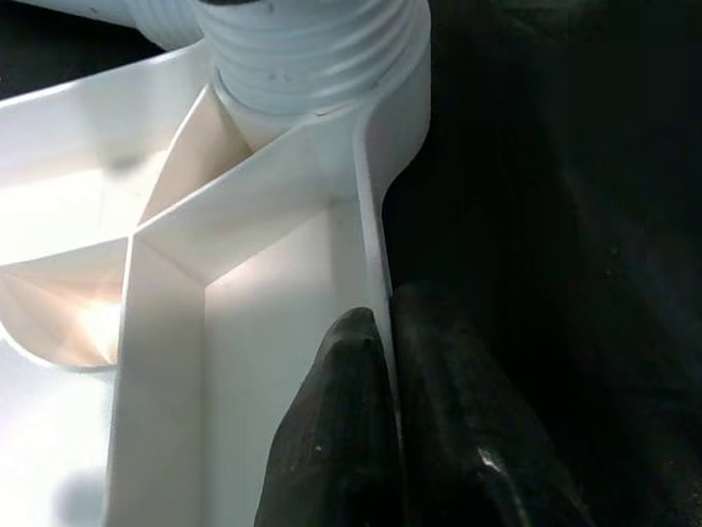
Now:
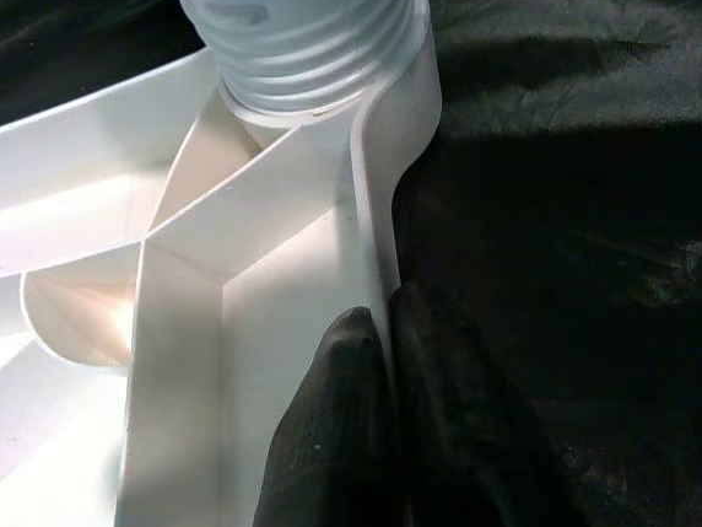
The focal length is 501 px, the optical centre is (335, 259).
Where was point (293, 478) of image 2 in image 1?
on the gripper
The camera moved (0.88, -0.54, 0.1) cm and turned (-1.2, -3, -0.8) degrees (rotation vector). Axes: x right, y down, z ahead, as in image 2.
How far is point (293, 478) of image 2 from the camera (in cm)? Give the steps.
Match in image 1: it moves with the camera, so can't triangulate
Depth by eye ≈ 5.8 cm
